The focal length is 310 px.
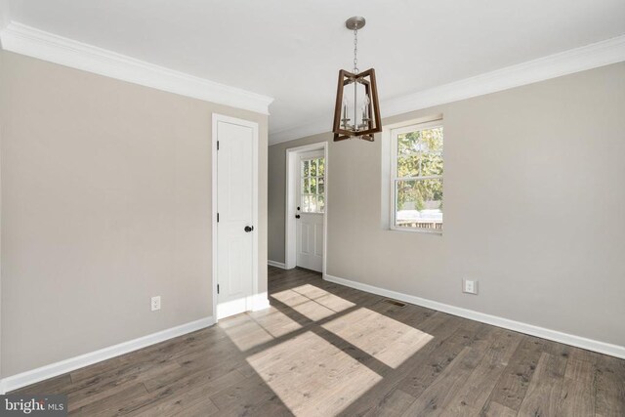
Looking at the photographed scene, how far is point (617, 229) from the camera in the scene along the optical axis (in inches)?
94.5

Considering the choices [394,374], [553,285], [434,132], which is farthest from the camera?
[434,132]

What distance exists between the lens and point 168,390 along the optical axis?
6.76ft

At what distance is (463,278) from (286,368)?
2.04 meters

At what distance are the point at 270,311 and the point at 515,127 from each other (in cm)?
308

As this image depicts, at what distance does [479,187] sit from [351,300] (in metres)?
1.91

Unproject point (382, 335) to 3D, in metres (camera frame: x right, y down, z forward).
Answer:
(0.64, 1.16, 2.82)

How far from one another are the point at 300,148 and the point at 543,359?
156 inches

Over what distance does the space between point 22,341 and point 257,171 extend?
7.67ft

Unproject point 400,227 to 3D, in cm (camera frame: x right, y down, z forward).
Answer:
(112, 24, 393)

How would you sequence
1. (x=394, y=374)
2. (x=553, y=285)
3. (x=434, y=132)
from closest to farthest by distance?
(x=394, y=374), (x=553, y=285), (x=434, y=132)

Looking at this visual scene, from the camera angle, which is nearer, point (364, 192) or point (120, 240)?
point (120, 240)

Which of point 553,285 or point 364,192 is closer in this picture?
point 553,285

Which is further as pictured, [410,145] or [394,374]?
[410,145]

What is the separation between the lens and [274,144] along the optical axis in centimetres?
559

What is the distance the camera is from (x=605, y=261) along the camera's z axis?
2455mm

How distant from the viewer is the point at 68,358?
2291 mm

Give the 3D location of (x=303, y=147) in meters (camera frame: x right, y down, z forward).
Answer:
(-0.15, -0.98, 4.98)

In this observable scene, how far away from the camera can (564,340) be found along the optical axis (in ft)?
8.66

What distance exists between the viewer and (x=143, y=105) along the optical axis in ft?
8.70

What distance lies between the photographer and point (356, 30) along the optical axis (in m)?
2.14

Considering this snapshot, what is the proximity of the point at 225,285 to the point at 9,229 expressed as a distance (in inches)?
69.4

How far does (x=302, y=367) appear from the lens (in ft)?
7.59
